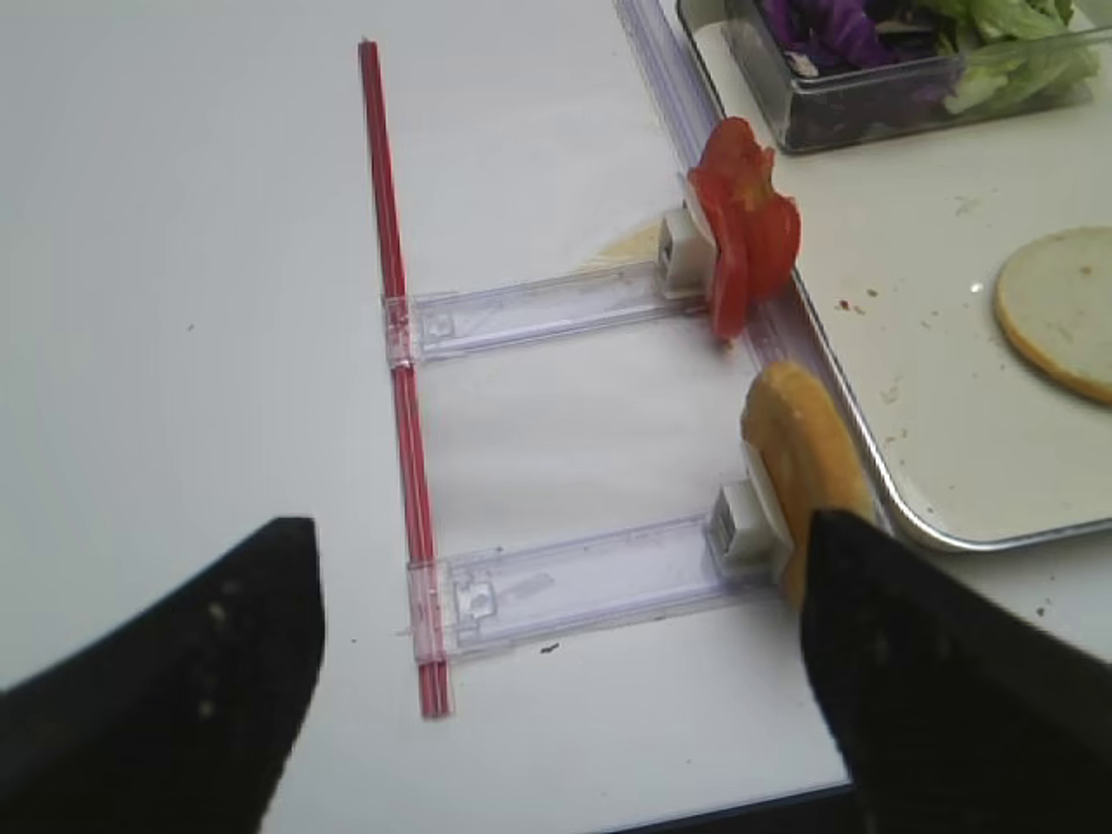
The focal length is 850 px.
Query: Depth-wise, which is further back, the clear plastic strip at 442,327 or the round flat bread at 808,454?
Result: The clear plastic strip
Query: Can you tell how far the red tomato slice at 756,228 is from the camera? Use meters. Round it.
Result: 0.37 m
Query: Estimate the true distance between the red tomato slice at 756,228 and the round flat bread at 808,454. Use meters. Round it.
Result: 0.14 m
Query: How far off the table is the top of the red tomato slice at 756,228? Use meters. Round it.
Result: 0.06 m
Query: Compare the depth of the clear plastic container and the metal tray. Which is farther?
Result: The clear plastic container
